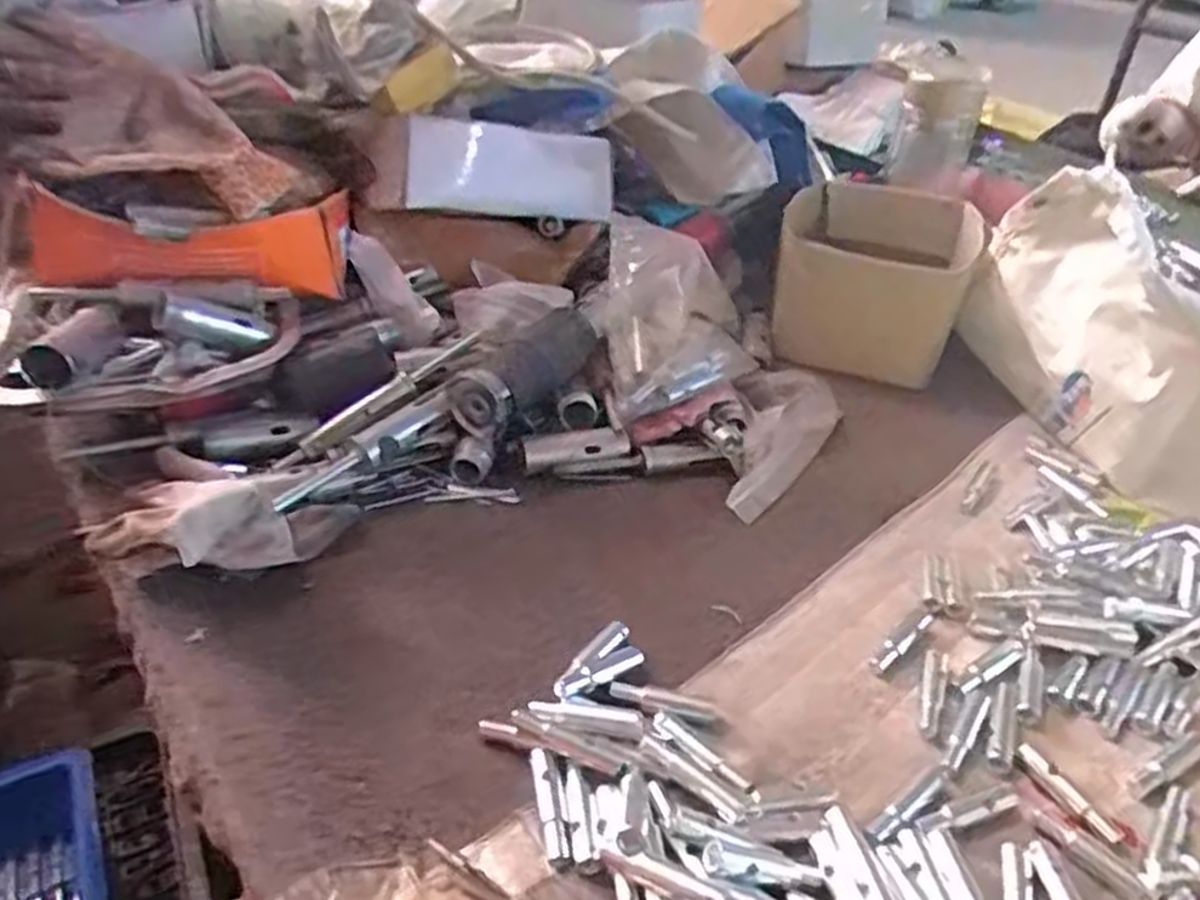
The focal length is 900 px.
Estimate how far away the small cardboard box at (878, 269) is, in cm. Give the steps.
Opposite edges: (779, 243), (971, 284)
Real size ≈ 16.3 cm
Size in the image = √((971 − 779)² + (284 − 243)²) = 196 px
Distance = focal length × real size / size in the image = 900 × 16.3 / 196 = 74.8 cm
